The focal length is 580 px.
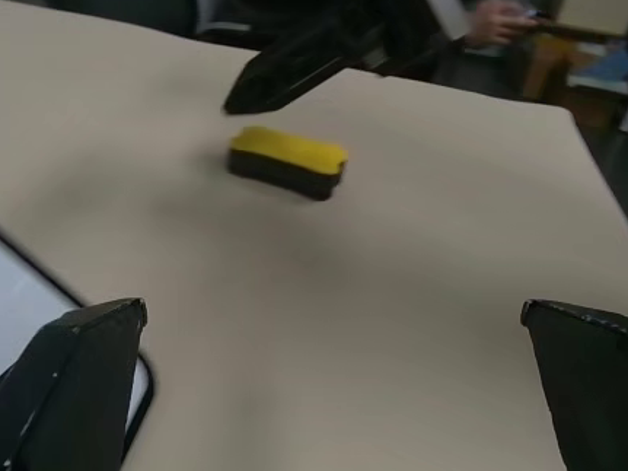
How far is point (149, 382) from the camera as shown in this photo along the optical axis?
0.218 meters

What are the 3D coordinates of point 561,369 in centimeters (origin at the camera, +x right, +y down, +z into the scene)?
(3.9, 2.1, 9.1)

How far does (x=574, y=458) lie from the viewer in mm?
85

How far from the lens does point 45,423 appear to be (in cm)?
6.0

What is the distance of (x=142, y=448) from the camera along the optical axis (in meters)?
0.197

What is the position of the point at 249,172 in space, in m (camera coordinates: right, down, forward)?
(-0.041, -0.039, 0.367)

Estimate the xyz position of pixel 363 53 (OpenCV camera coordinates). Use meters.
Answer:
(0.022, -0.082, 0.265)

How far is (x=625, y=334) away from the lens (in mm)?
76

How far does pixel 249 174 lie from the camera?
0.367 meters

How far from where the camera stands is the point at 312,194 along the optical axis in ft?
1.179

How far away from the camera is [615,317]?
0.277 ft

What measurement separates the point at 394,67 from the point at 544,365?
19.7 centimetres

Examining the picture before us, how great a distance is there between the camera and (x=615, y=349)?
7.7 centimetres
